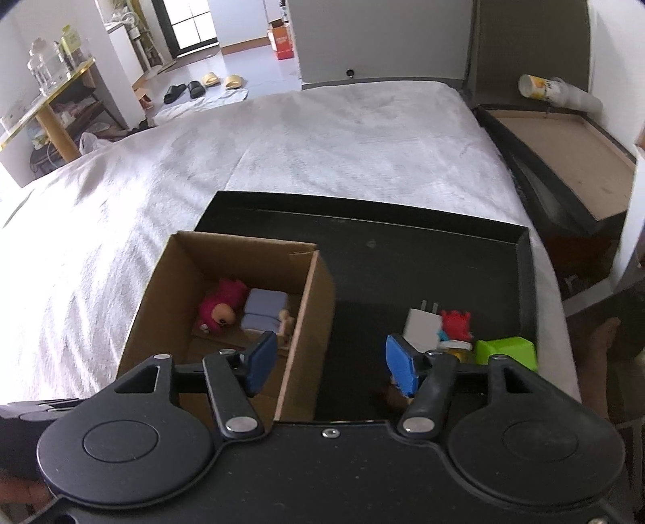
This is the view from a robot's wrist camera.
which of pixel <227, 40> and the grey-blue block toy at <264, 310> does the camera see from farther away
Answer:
pixel <227, 40>
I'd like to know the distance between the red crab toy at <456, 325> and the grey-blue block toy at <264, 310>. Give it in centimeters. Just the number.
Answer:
17.3
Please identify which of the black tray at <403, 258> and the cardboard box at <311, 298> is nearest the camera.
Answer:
cardboard box
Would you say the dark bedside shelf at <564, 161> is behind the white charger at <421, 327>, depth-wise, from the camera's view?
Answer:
yes
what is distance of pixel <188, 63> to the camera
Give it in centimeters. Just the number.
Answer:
183.8
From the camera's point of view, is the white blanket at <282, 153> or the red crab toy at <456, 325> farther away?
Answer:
white blanket
